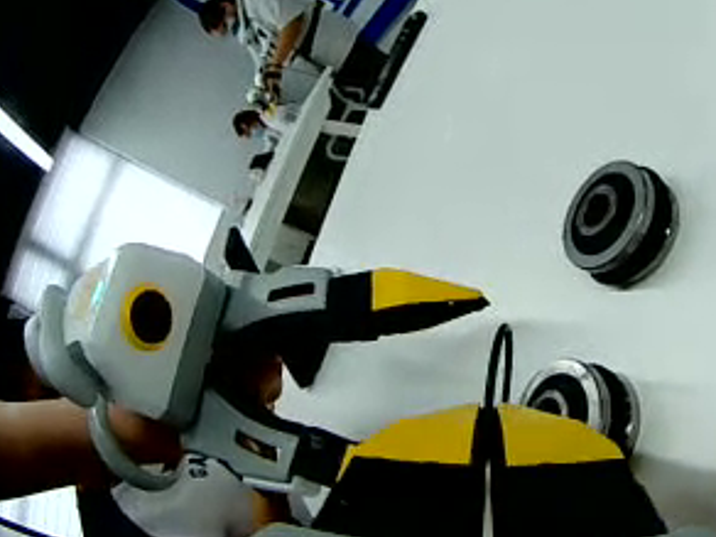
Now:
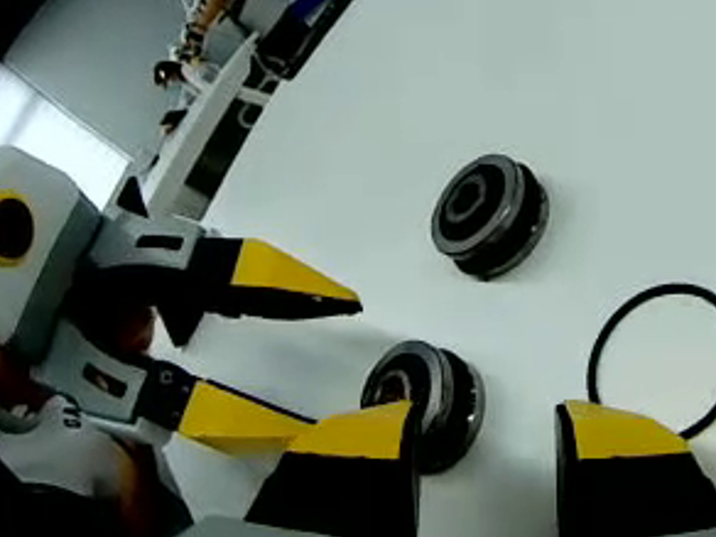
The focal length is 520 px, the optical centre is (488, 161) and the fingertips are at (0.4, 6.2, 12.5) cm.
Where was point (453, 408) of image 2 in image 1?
[612, 421]
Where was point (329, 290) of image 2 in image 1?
[459, 294]
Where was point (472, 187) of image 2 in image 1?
[600, 198]
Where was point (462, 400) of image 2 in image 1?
[619, 412]
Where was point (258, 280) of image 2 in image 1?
[395, 301]
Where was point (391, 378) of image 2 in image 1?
[546, 400]
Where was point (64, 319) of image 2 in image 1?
[209, 390]
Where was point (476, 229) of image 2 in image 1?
[612, 240]
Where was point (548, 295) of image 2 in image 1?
[694, 296]
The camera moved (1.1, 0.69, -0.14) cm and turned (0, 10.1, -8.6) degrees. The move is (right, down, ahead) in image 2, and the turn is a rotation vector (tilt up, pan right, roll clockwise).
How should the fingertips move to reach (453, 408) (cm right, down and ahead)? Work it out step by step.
In image 1: (612, 421)
Lens distortion: too large to triangulate
Depth ≈ 13.9 cm
Right of the camera ≈ -1.0 cm
Down from the camera ≈ 7.2 cm
Offset = (right, down, depth) - fingertips = (-1.0, 7.2, 13.9) - (0.4, 6.2, 12.5) = (-1.4, 1.0, 1.4) cm
Between the fingers? maybe
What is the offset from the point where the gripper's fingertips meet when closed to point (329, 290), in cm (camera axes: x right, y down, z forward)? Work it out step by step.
In image 1: (459, 294)
Lens distortion: too large to triangulate
Depth ≈ 16.5 cm
Right of the camera ≈ -5.3 cm
Down from the camera ≈ 4.3 cm
Offset = (right, down, depth) - fingertips = (-5.3, 4.3, 16.5) - (0.4, 6.2, 12.5) = (-5.7, -1.9, 4.0) cm
Between the fingers? no
